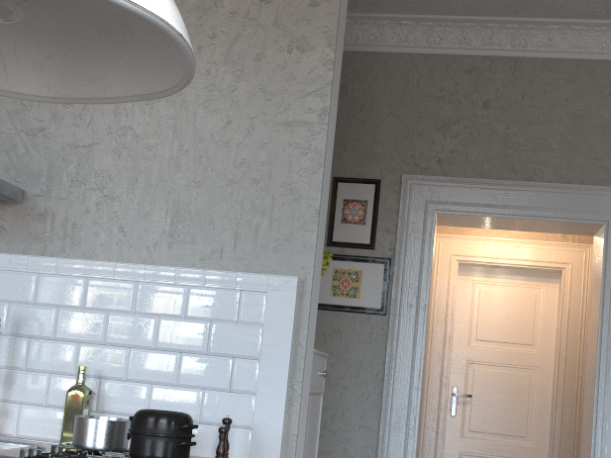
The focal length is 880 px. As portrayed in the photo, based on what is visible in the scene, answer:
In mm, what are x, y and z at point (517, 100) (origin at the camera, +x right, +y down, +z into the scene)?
(1219, -737, 5098)

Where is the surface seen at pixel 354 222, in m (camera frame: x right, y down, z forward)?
(0.28, -0.04, 5.11)

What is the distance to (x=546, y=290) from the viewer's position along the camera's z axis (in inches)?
268

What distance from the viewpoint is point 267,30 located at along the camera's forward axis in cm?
328

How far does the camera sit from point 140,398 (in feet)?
10.0

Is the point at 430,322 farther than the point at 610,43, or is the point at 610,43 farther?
the point at 430,322

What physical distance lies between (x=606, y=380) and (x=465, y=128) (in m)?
1.62

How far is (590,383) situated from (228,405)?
2674mm

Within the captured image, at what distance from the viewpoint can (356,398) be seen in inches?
194

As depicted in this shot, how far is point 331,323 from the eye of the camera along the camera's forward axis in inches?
198

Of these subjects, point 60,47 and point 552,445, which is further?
point 552,445

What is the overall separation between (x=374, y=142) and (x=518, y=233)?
2058 millimetres

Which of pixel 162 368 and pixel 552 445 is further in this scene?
pixel 552 445

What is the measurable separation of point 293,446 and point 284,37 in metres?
1.48

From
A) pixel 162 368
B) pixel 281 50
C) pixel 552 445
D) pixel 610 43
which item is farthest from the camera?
pixel 552 445

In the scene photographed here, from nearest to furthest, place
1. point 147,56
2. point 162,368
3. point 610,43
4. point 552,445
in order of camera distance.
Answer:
point 147,56
point 162,368
point 610,43
point 552,445

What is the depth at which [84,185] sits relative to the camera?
3278 millimetres

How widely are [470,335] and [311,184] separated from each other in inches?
158

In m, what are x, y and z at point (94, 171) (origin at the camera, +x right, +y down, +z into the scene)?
(-0.79, -0.21, 3.28)

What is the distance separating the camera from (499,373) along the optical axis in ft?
22.1

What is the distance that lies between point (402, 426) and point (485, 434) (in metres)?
2.07

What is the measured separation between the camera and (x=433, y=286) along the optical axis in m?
6.76

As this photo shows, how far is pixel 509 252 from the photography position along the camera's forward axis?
22.0ft
